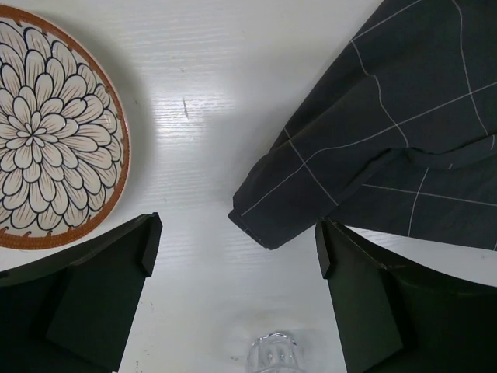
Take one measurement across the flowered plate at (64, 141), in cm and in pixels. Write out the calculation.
Real size ~ 18.1 cm
Edges: (64, 33), (64, 243)
Size in the image = 243 - 33 = 210 px
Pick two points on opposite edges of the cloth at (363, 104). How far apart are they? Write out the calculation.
Real size ~ 18.7 cm
Edges: (363, 26), (363, 227)
Size in the image = 227 - 26 = 201 px
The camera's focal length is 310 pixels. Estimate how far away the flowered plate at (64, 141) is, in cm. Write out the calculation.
Distance = focal length * real size / size in the image = 310 * 18.1 / 210 = 26.7 cm
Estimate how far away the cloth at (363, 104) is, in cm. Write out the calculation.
Distance = focal length * real size / size in the image = 310 * 18.7 / 201 = 28.8 cm
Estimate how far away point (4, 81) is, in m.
0.269
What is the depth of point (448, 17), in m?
0.264
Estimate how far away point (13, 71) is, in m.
0.266
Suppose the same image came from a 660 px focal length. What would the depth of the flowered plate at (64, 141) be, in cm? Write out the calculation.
Distance = focal length * real size / size in the image = 660 * 18.1 / 210 = 56.9 cm
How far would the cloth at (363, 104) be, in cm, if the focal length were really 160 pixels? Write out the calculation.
Distance = focal length * real size / size in the image = 160 * 18.7 / 201 = 14.9 cm
